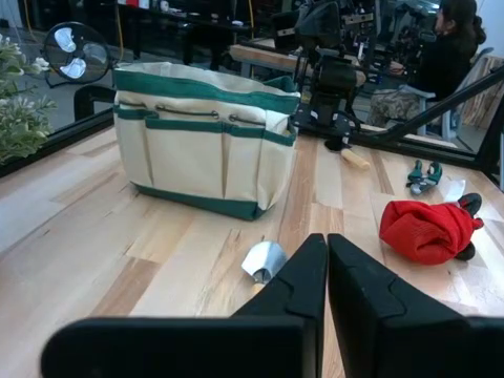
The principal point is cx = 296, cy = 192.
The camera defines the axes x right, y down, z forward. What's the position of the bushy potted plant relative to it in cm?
(-20.3, -5.0, 23.3)
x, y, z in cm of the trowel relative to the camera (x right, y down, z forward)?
(-3.0, 6.7, 33.1)
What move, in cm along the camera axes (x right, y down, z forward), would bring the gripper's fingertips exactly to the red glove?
(13.5, 2.4, 27.1)
